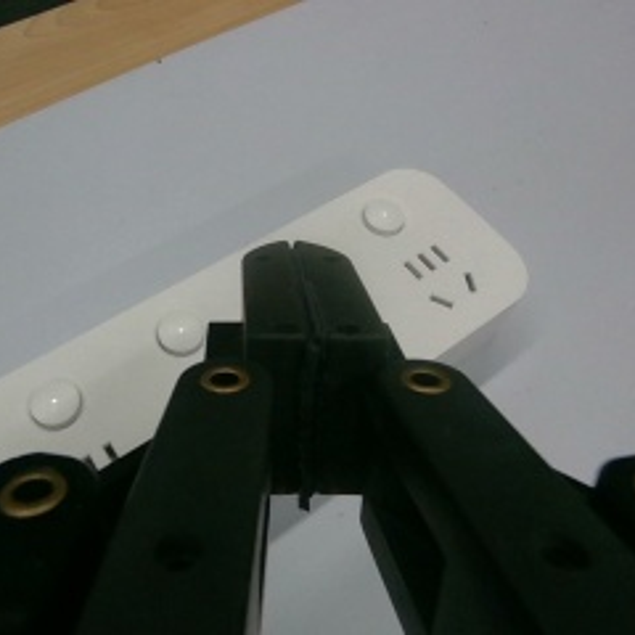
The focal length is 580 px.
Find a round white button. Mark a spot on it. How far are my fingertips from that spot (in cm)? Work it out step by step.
Where the fingertips would meet: at (274, 292), depth: about 10.8 cm
Round white button: at (56, 398), depth: about 16.4 cm
Ahead = object depth - fingertip depth = 16.4 - 10.8 = 5.6 cm
Right of the fingertips: about -5.9 cm
Down from the fingertips: about 2.8 cm
Straight-line distance = sqrt(ahead^2 + right^2 + down^2) = sqrt(5.6^2 + (-5.9)^2 + 2.8^2) = 8.6 cm
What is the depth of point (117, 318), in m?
0.18
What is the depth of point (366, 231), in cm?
20.2
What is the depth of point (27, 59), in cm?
31.6
